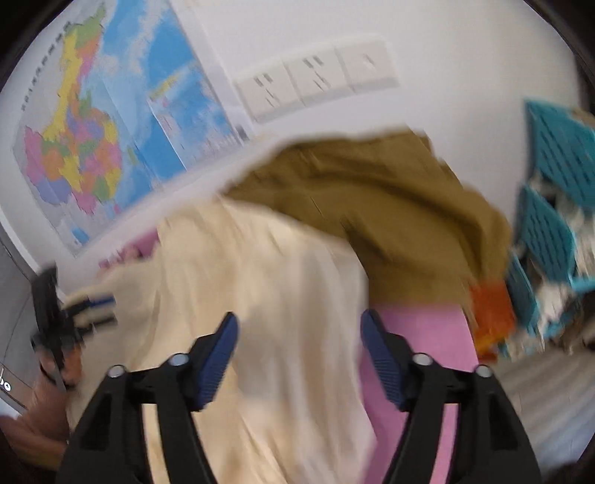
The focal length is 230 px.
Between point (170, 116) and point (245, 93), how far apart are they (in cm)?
15.7

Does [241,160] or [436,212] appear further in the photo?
[241,160]

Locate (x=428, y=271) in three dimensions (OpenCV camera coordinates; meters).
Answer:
(0.131, 0.017, 0.204)

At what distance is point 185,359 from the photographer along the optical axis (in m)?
0.067

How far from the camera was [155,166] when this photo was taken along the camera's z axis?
40.1 centimetres

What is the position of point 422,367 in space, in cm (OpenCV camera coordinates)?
(4.1, 3.8, 6.1)

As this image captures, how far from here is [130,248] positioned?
0.519 meters

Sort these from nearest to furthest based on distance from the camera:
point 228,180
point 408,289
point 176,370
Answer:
point 176,370 < point 408,289 < point 228,180

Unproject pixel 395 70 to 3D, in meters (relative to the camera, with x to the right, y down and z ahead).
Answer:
(0.185, -0.350, 0.302)

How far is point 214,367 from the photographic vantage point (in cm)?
7.5

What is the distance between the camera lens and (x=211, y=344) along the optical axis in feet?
0.259

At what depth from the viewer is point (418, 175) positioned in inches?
9.86

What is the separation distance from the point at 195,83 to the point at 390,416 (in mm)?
554

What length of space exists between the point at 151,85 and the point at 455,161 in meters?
0.675

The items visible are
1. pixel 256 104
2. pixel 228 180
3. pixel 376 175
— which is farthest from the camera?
pixel 228 180

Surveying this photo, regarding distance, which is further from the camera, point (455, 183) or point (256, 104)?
point (256, 104)

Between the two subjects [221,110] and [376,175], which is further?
[221,110]

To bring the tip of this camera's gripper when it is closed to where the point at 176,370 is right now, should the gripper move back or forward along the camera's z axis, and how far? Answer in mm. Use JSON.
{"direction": "back", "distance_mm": 69}

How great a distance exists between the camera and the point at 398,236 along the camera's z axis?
22.0 centimetres

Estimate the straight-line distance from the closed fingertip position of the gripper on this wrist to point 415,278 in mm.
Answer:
138

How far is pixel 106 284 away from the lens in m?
0.397

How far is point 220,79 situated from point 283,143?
0.181 m

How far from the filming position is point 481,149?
38.6 cm

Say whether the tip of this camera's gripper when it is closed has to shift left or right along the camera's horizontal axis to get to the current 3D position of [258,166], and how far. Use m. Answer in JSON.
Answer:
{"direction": "left", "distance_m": 0.069}

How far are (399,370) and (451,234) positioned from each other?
0.711 ft

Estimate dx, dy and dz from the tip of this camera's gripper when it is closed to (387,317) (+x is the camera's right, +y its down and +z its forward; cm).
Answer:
(8.9, 2.7, 8.3)

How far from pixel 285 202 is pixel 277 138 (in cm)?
21.4
